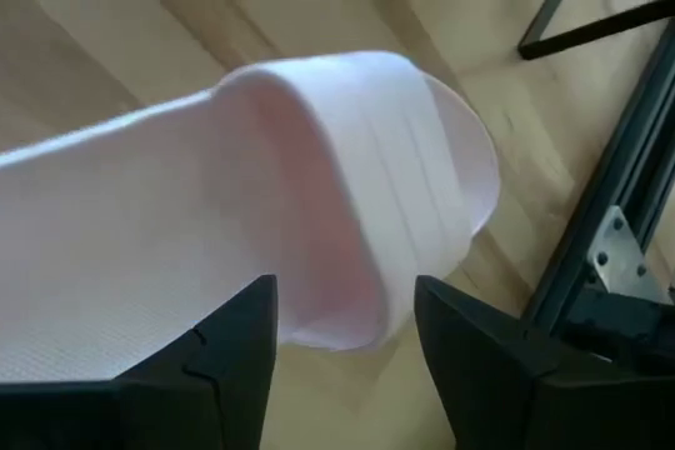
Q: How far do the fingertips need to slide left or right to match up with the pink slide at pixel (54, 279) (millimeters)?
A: 95 mm to the left
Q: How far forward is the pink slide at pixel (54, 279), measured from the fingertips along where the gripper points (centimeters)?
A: 1.9 cm
